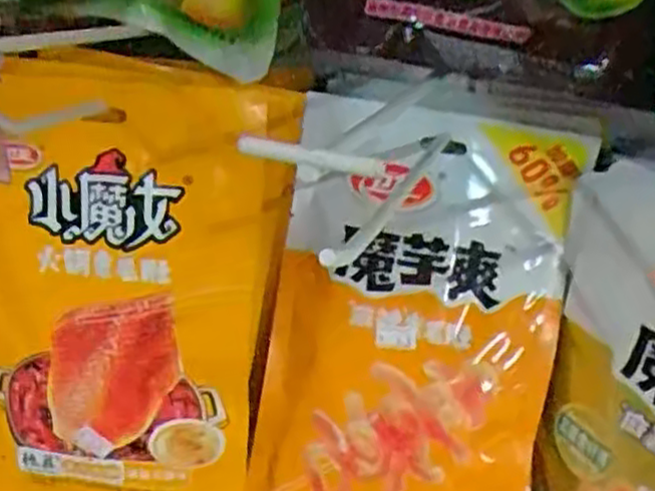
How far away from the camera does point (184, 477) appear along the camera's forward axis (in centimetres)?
42.3

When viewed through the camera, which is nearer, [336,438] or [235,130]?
[235,130]

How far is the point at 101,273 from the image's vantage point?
379 millimetres

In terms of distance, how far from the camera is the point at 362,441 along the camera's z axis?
0.42 metres

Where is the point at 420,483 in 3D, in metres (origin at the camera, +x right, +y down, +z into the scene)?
(0.048, 0.127, 0.424)

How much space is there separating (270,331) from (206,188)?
0.10 metres

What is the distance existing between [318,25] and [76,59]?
118mm

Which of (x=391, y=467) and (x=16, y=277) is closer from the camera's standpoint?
(x=16, y=277)

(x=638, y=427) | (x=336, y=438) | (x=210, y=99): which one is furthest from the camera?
(x=336, y=438)

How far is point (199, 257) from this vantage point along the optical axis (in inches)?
14.95

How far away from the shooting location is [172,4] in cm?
36.3

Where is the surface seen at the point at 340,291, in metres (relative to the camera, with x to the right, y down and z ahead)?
(0.006, 0.025, 0.423)

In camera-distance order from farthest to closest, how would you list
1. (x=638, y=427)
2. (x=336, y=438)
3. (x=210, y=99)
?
(x=336, y=438), (x=638, y=427), (x=210, y=99)

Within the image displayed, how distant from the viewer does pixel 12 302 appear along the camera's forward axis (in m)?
0.39

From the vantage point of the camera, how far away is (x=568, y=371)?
0.42 meters

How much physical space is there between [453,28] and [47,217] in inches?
8.30

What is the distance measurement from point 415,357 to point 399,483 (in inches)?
2.72

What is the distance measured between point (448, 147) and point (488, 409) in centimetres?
13.9

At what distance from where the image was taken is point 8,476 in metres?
0.43

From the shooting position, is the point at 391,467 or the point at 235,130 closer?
the point at 235,130

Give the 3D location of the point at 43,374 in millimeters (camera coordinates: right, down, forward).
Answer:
(-151, 69, 396)

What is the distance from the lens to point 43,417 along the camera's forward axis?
406 mm

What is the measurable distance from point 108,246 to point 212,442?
0.12m
